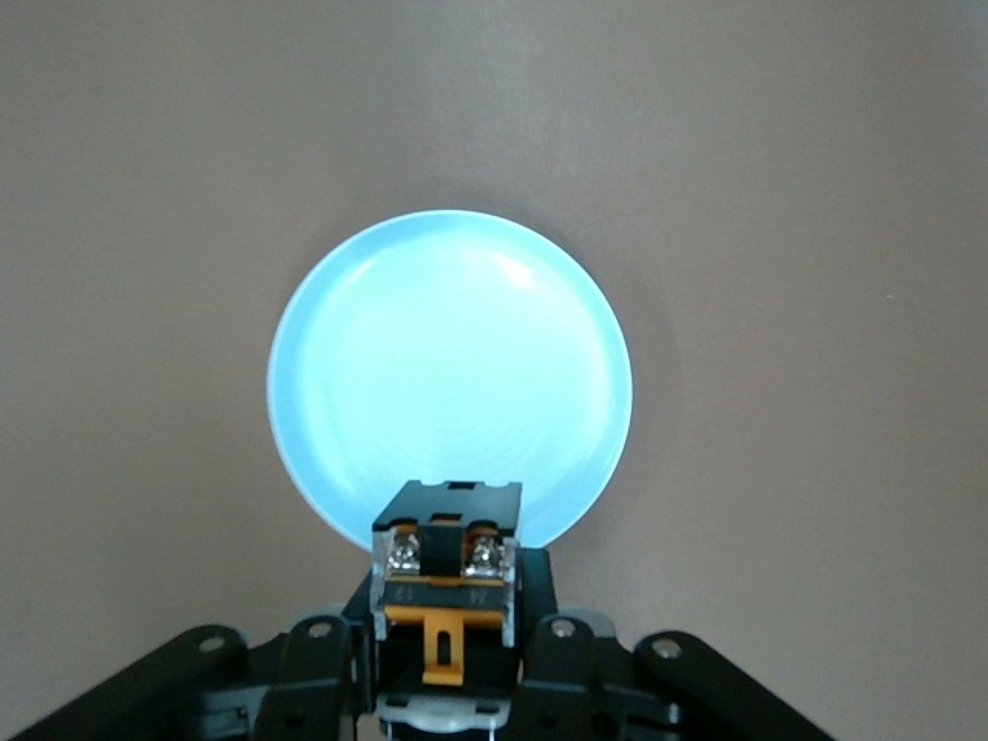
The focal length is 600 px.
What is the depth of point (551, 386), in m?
0.32
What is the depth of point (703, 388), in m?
0.32
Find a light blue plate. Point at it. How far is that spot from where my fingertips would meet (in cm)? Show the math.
Where the fingertips would meet: pixel (461, 603), depth: about 16.4 cm
Light blue plate: pixel (448, 348), depth: about 31.8 cm
Forward = object depth - fingertip depth = 31.8 - 16.4 = 15.4 cm
Right of the fingertips: about -1.6 cm
Down from the fingertips: about -7.8 cm
Straight-line distance = sqrt(forward^2 + right^2 + down^2) = sqrt(15.4^2 + (-1.6)^2 + (-7.8)^2) = 17.3 cm
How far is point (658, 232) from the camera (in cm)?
31.3
